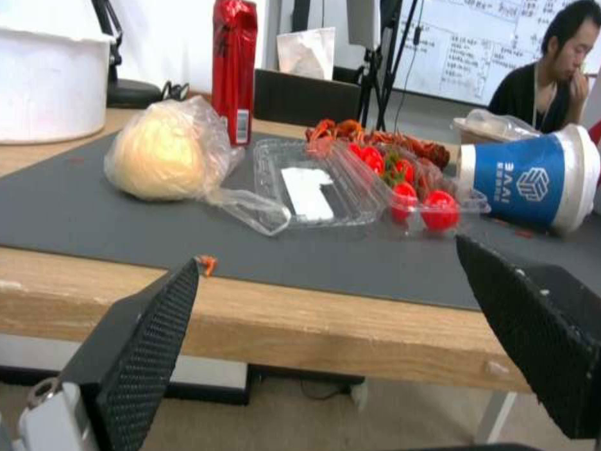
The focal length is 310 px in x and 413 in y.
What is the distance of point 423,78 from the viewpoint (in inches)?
95.48

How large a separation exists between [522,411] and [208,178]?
1.403 metres

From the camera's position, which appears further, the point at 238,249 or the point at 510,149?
the point at 510,149

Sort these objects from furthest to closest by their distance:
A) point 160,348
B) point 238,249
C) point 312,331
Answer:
1. point 238,249
2. point 312,331
3. point 160,348

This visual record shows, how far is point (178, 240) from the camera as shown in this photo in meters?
0.223

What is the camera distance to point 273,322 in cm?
17.1

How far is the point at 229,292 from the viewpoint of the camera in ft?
0.612

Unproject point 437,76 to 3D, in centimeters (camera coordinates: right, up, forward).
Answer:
(106.1, 86.7, 242.0)

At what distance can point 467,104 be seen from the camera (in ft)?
8.226

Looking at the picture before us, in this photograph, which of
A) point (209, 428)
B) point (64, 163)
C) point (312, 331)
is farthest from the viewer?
point (209, 428)

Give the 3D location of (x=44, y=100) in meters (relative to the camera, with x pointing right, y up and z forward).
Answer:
(-0.274, 0.100, 0.330)

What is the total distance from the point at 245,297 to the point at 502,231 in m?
0.279

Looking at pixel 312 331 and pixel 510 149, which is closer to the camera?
pixel 312 331

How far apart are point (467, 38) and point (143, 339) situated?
9.229ft

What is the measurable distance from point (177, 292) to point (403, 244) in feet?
0.691

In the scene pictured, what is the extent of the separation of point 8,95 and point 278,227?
298 mm

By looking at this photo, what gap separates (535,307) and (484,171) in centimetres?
29.1

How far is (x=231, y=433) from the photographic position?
1.006 metres

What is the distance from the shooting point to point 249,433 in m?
1.019

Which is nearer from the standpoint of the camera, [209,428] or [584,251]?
[584,251]

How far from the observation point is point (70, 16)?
0.698 m

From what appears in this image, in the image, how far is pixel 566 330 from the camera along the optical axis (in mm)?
70

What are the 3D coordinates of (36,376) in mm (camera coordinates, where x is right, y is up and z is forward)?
(-915, -393, 1059)
